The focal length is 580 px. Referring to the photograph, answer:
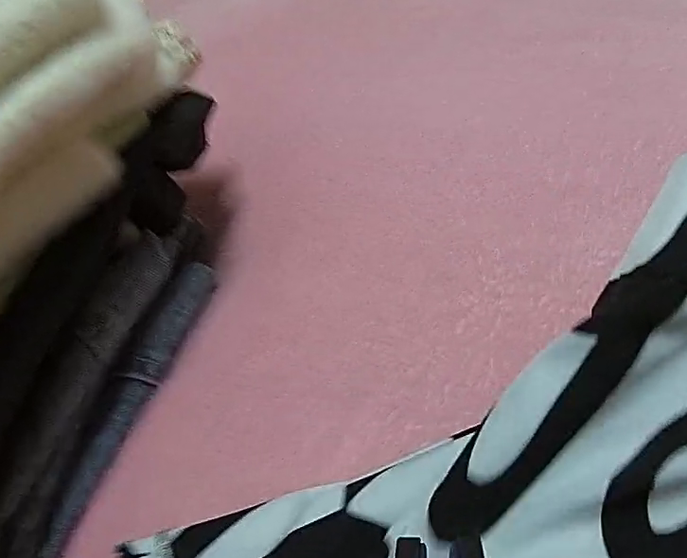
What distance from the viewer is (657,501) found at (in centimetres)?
12.2

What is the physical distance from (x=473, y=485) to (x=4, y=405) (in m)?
0.162

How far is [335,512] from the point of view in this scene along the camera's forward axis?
153 millimetres

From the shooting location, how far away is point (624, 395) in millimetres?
141

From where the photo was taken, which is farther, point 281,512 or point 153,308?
point 153,308

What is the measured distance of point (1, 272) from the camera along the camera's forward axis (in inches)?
6.94

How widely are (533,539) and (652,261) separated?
0.093 meters

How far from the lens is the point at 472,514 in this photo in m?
0.133

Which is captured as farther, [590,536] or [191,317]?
[191,317]

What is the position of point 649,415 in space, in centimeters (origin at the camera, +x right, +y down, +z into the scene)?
(8.1, 3.4, 13.6)

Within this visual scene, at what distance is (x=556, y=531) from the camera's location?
124 mm

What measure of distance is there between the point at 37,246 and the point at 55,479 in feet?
0.290

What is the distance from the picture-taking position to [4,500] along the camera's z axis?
182mm

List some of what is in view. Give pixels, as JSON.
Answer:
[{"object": "pink bed", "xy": [519, 82]}]

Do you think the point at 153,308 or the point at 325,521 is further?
the point at 153,308

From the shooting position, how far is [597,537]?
121 millimetres

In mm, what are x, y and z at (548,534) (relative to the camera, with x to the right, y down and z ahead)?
(49, 61, 124)

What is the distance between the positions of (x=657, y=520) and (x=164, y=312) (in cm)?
19.8
